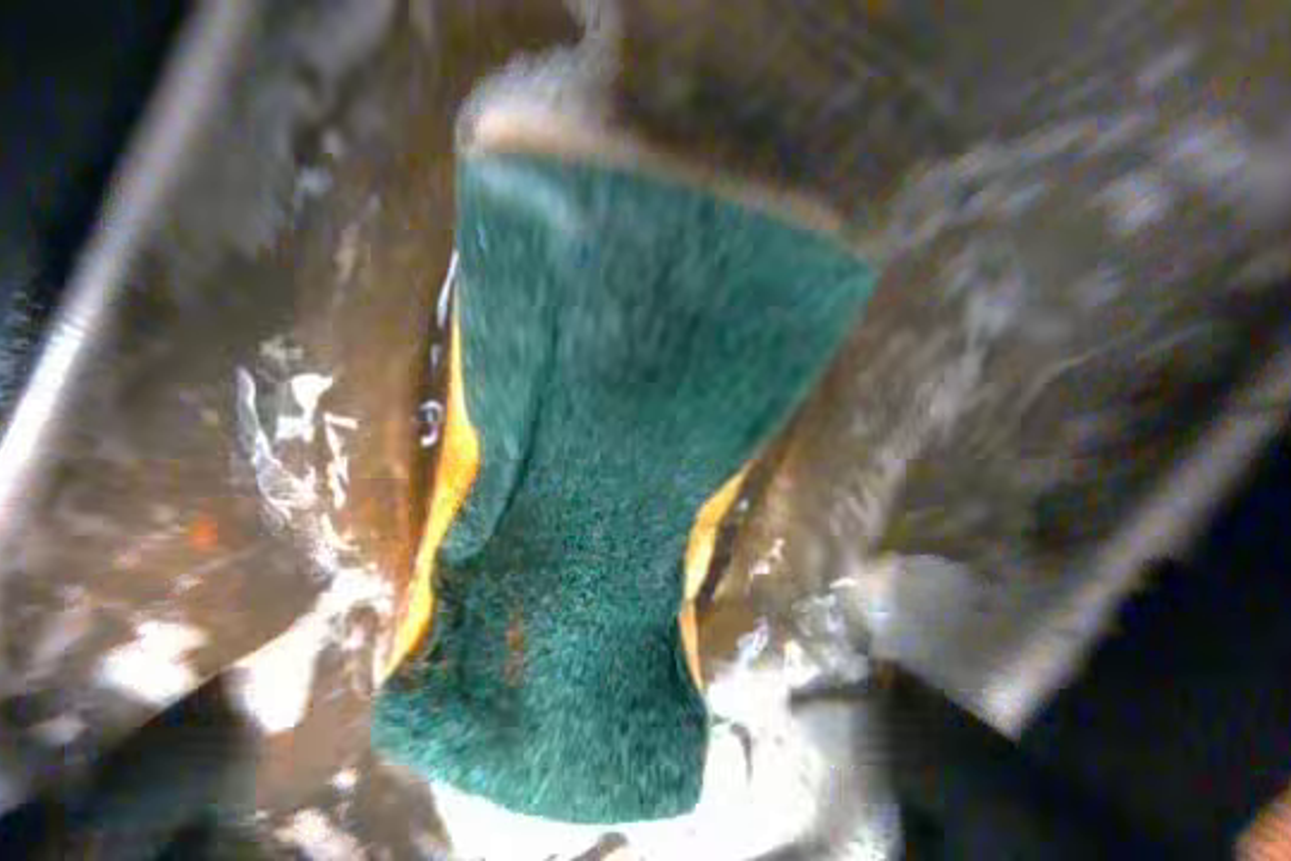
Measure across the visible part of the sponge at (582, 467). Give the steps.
True span: about 9.3 cm
Endpoints: (471, 793), (683, 173)
Span in the image = sqrt((683 - 471)^2 + (793 - 173)^2) = 655 px
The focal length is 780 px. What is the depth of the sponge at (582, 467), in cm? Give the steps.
Depth = focal length * true span / span in the image = 780 * 9.3 / 655 = 11.1 cm
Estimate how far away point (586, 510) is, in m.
0.112
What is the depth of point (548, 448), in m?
0.110
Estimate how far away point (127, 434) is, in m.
0.135
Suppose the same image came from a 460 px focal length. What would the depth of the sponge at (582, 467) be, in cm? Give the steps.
Depth = focal length * true span / span in the image = 460 * 9.3 / 655 = 6.5 cm
